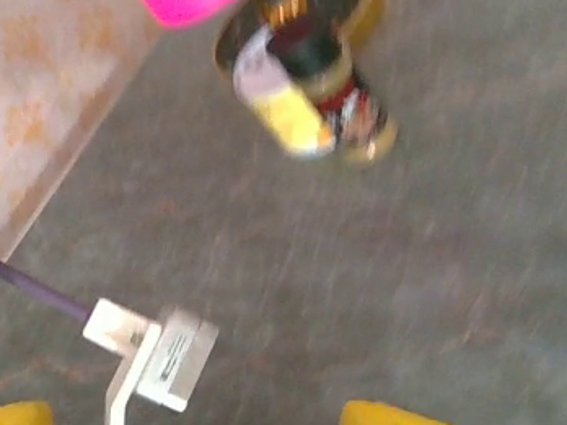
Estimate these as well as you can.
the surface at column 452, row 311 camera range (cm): 34.1
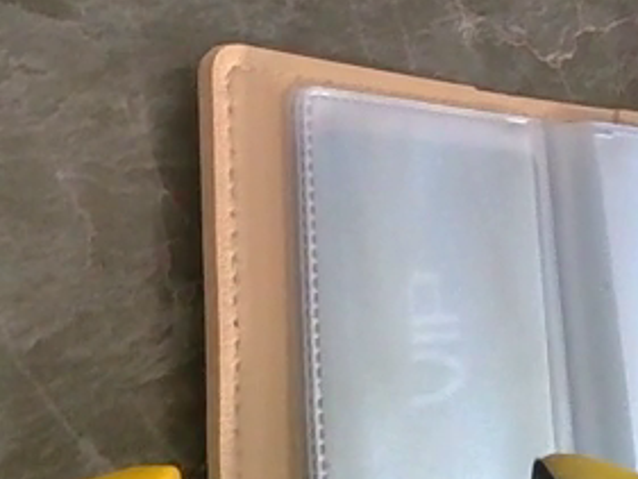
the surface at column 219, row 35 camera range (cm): 13.6
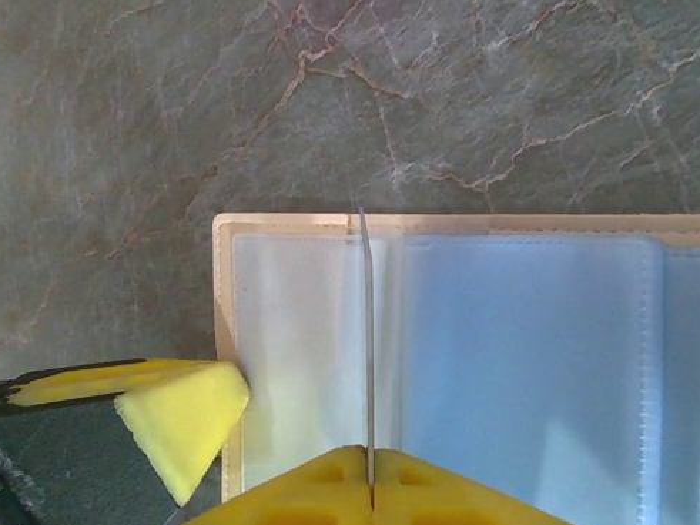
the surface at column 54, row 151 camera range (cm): 31.2
